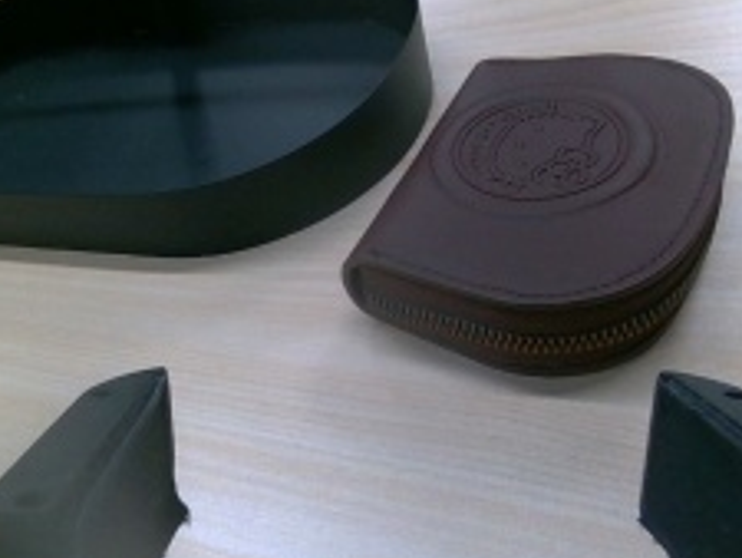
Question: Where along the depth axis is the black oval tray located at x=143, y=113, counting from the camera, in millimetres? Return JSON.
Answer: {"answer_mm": 320}

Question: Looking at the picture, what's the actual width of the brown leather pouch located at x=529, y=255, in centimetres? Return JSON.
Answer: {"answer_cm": 8.3}

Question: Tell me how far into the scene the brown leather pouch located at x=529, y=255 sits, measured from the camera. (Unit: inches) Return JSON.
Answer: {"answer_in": 6.9}

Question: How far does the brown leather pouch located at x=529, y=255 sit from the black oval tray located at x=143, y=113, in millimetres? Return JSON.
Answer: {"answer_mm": 216}

